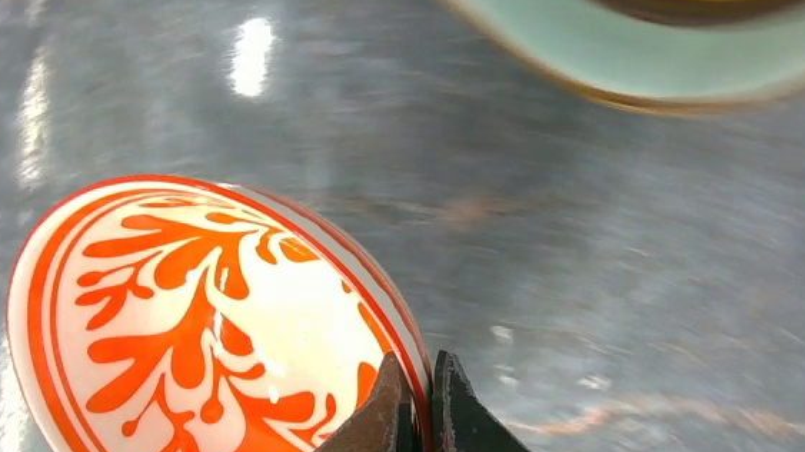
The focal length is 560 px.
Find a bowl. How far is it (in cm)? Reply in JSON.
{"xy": [199, 325], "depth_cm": 16.5}
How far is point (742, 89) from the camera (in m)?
0.167
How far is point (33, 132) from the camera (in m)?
0.233
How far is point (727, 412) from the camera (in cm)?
25.0
